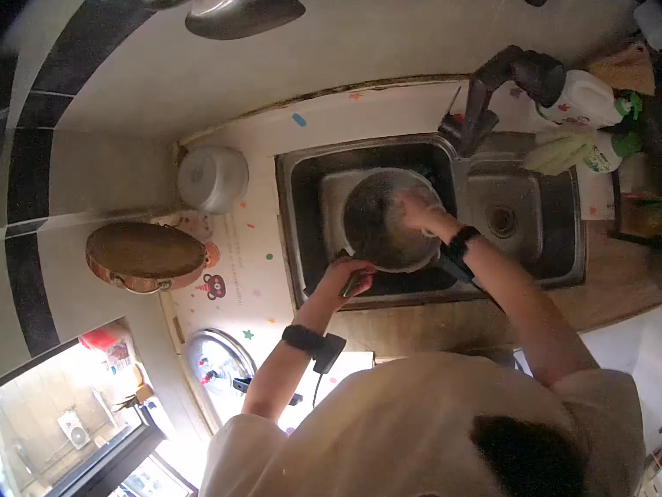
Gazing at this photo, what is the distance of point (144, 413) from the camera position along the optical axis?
0.58 metres

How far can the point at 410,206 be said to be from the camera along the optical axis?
50.0 cm

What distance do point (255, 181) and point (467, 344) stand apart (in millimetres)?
594

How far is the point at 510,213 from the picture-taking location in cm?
66.5

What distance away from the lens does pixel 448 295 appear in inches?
20.19

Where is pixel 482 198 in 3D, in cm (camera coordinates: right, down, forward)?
(44.0, -15.3, 69.0)

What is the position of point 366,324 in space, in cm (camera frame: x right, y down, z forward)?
(7.6, 16.3, 55.5)

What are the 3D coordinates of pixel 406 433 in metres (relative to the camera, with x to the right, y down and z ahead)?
(0.068, 0.169, 0.197)

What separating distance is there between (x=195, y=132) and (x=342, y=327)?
59.1 centimetres

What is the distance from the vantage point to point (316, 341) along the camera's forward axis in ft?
1.37

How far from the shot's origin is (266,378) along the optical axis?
1.194ft

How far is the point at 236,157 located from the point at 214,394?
71.1 centimetres

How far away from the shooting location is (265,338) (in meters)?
0.63

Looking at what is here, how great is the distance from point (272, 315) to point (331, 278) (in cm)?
23.2

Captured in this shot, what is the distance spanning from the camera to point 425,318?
51.8 cm

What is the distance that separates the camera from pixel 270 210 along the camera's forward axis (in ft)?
1.92
